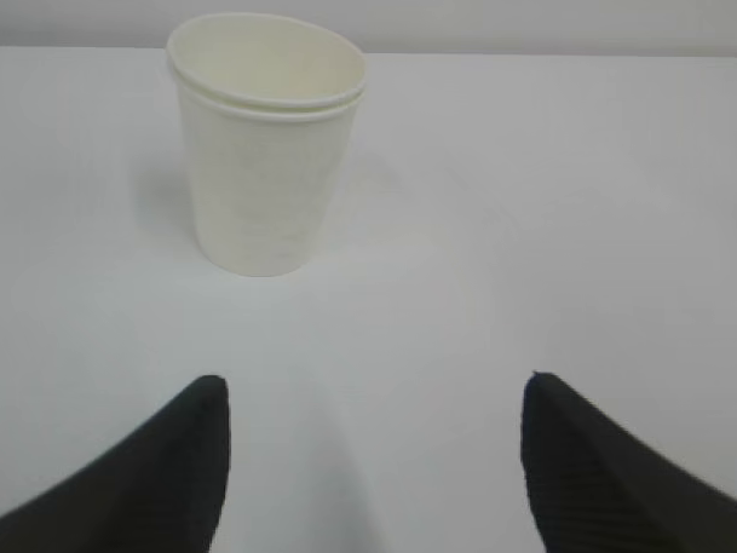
Prompt: Work out how far the spot at (507, 547) is from the spot at (110, 459). Give it in inches.
Response: Straight line: 5.6 in.

Prompt: Which has the lower depth value, the spot at (614, 540) or the spot at (507, 547)?
Response: It looks like the spot at (614, 540) is nearer.

Prompt: How far is the spot at (658, 359) from me, looking through this camera? Give it in inches.
Response: 10.4 in from the camera.

